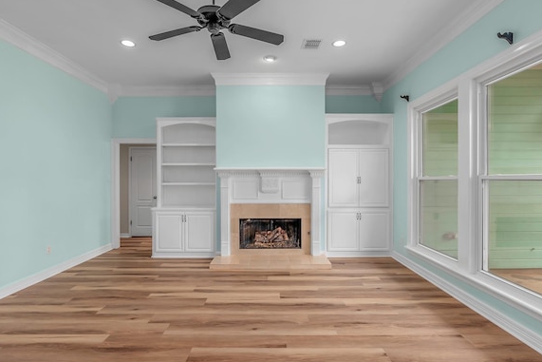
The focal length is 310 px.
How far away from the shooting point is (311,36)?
3.57 metres

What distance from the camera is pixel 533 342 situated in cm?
231

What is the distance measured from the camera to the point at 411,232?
436 cm

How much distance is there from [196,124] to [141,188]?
7.98 feet

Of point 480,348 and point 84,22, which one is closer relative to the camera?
point 480,348

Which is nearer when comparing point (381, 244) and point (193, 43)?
point (193, 43)

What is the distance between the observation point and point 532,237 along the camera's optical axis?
2.83 meters

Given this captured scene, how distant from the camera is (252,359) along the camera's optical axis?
7.14 feet

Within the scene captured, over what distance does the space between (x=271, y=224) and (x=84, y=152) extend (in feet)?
10.2

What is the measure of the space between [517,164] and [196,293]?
3388mm

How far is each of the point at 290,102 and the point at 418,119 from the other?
6.07 ft

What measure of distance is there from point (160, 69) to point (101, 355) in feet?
12.4

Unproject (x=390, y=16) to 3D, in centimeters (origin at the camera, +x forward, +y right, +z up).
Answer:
(315, 119, 164)

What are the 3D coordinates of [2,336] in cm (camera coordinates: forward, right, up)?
(249, -215, -124)

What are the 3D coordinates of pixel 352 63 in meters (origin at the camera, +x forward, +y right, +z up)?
(4.43, 1.14, 1.65)

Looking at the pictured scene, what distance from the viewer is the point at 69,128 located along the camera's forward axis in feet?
14.5

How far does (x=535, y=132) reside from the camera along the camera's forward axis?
2665 millimetres

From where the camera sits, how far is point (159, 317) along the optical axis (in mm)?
2837

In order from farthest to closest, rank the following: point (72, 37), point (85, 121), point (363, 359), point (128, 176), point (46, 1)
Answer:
point (128, 176) → point (85, 121) → point (72, 37) → point (46, 1) → point (363, 359)

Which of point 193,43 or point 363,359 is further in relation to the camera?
point 193,43

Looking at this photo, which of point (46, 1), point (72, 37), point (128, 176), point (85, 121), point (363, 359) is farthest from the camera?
point (128, 176)

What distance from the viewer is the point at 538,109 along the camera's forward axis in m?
2.62

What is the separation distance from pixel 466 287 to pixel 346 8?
2946mm
